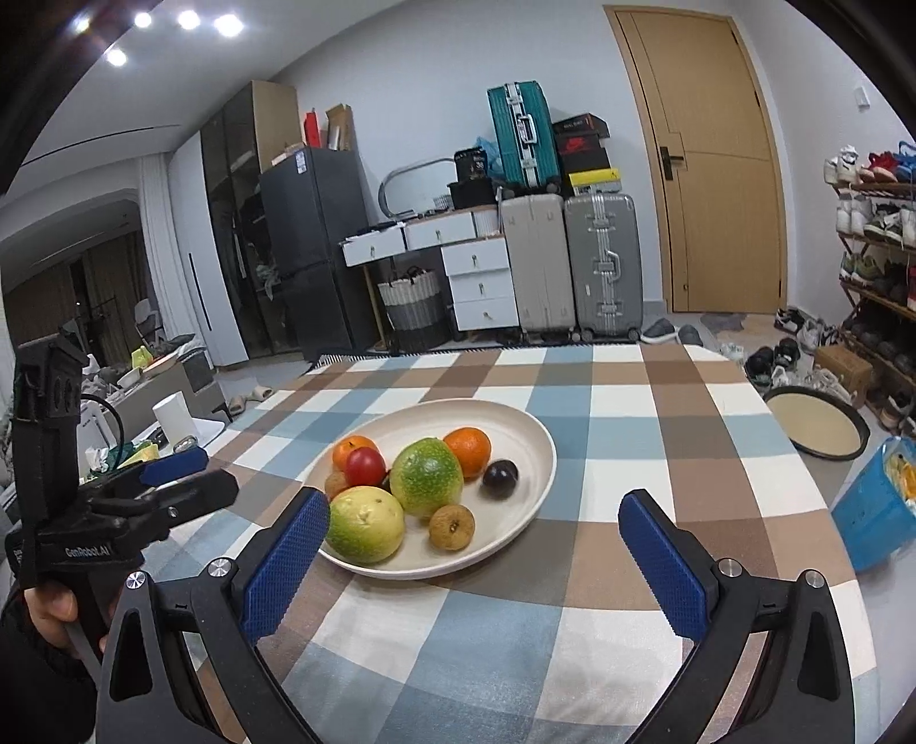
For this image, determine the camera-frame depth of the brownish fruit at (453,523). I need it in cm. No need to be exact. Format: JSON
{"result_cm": 22}
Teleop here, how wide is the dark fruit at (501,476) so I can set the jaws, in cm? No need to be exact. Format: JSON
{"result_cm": 3}
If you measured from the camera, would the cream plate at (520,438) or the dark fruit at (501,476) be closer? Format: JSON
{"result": "dark fruit"}
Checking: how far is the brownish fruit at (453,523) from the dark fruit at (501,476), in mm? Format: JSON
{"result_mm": 59}
